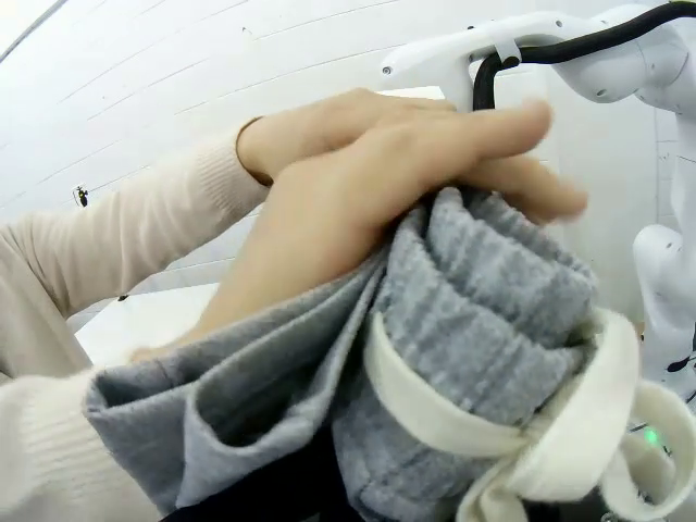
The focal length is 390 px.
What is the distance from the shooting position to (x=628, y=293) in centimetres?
165.0

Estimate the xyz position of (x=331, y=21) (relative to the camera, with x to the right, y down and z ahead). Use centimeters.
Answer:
(-6.1, -99.7, 138.6)

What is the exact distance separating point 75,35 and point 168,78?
0.69 m

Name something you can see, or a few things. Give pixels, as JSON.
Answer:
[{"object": "waistband", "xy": [489, 315]}, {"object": "white drawstring", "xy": [544, 456]}]

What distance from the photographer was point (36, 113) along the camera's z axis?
162.4cm

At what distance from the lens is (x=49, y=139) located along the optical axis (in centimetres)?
168.9

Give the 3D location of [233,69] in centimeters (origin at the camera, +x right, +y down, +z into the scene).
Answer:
(-48.7, -85.0, 150.3)

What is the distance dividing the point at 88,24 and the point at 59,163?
0.80 meters

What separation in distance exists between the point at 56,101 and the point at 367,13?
1.69m

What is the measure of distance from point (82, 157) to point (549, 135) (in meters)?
2.29

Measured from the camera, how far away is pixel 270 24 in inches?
55.43

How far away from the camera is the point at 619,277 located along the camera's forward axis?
63.96 inches

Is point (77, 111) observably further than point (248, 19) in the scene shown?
Yes

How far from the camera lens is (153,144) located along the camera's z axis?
1671 millimetres

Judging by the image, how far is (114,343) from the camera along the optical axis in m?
1.25

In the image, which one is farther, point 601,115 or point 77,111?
point 77,111

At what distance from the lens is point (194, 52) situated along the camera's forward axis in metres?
1.48

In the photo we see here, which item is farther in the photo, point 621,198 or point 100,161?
point 100,161
